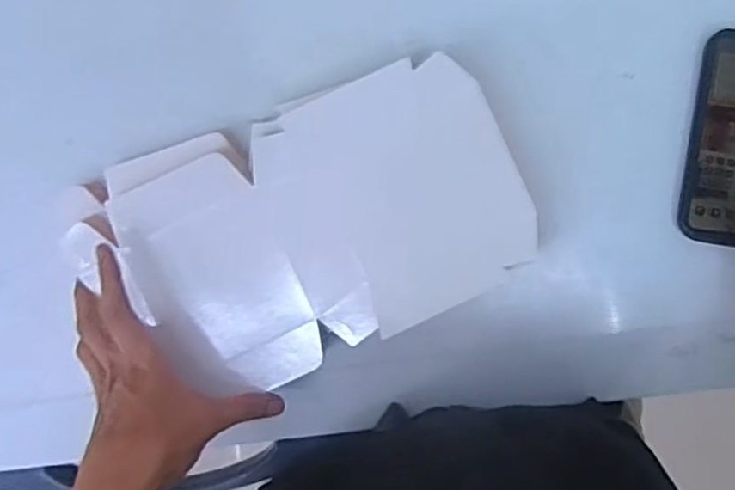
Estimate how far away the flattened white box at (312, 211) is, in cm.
49.3
